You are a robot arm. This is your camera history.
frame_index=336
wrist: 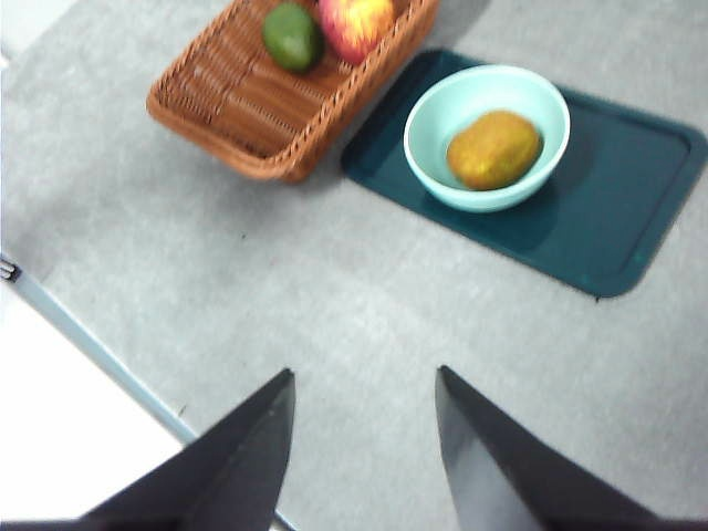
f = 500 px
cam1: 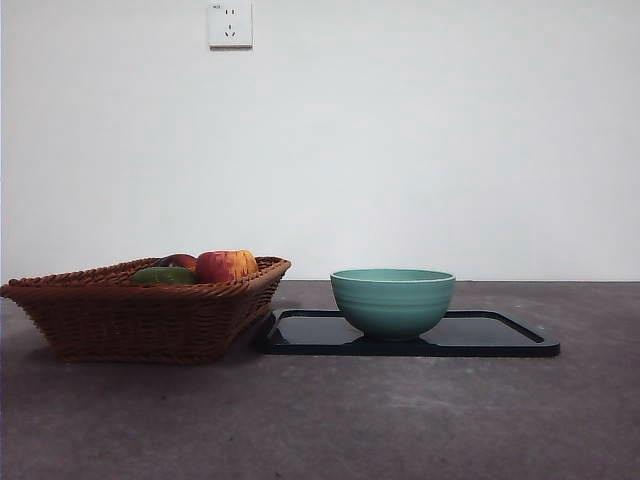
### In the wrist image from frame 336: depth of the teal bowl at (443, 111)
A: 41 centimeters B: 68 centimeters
A

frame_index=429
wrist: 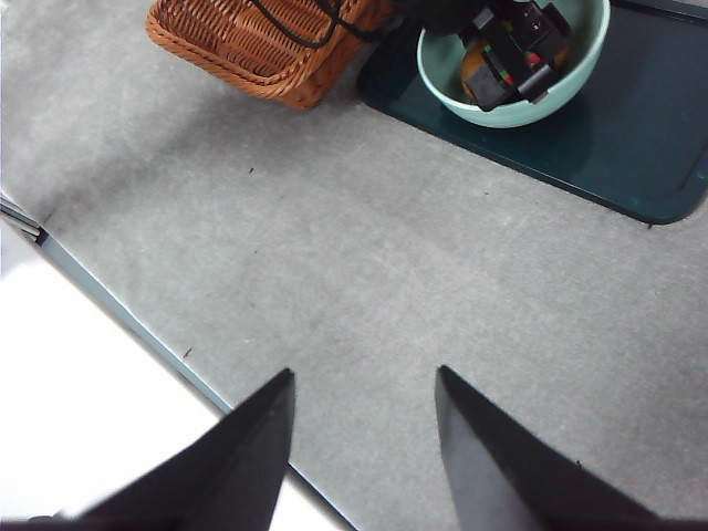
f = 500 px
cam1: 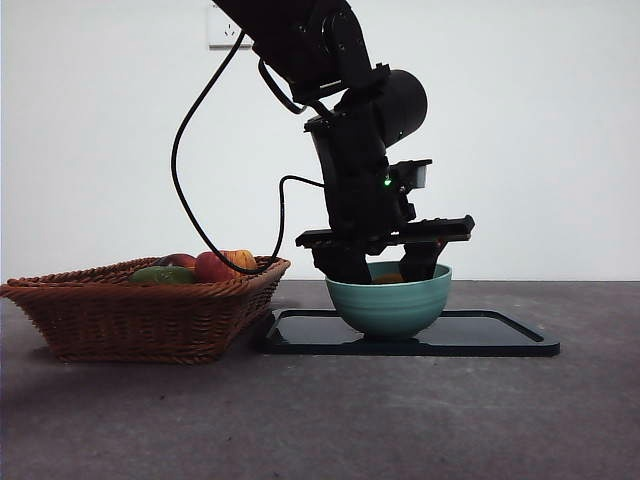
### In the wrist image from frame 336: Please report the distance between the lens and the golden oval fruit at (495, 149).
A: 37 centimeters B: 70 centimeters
A

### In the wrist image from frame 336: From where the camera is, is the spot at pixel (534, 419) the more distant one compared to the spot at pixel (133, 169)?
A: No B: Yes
A

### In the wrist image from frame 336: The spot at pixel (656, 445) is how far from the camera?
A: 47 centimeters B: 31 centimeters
B

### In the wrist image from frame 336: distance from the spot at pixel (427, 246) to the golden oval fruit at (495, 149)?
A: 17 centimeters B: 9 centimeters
B

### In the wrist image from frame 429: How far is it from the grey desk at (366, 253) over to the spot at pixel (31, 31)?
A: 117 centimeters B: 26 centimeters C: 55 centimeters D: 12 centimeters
C

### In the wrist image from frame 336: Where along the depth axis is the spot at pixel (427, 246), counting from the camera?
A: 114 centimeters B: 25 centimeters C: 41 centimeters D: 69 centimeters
C

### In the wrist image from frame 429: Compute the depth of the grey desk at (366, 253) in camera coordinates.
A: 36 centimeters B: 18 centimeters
A

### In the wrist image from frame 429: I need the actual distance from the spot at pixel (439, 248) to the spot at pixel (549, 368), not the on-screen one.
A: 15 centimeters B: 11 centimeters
B

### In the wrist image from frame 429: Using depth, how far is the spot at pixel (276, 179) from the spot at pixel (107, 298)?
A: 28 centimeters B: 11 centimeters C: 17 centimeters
C

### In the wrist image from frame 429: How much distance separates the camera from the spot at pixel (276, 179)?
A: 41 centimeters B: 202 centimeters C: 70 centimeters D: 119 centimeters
A

